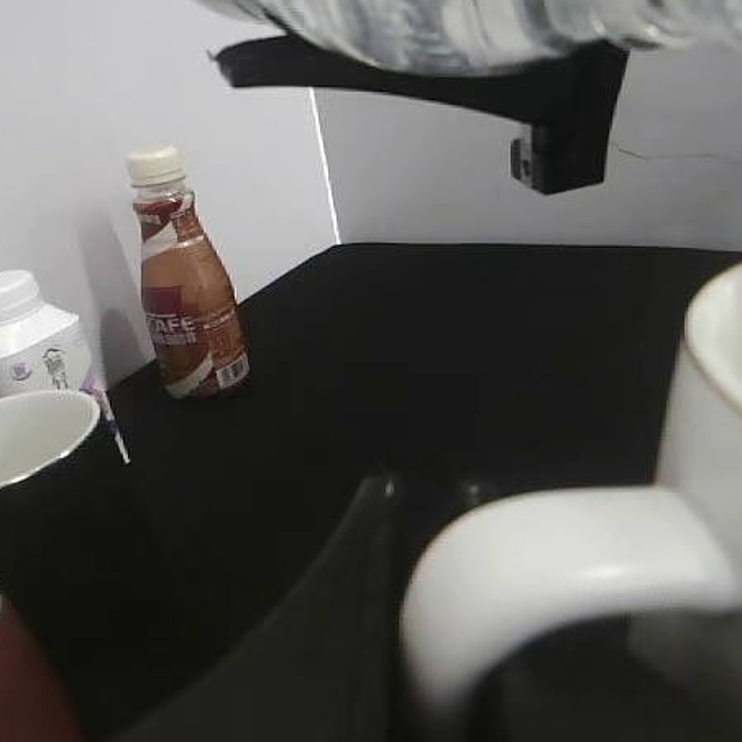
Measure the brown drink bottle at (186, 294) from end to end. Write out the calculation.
Real size: about 15.5 cm
Endpoints: (151, 151), (212, 395)
Size in the image = sqrt((212 - 151)^2 + (395 - 151)^2) = 252 px
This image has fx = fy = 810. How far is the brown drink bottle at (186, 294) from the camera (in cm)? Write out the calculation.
Distance from the camera = focal length * real size / size in the image = 810 * 15.5 / 252 = 49.8 cm
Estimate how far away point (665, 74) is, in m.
0.637
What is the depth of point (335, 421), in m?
0.480
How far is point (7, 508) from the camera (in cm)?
30.5
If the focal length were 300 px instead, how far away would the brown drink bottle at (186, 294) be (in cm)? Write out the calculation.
Distance from the camera = focal length * real size / size in the image = 300 * 15.5 / 252 = 18.5 cm
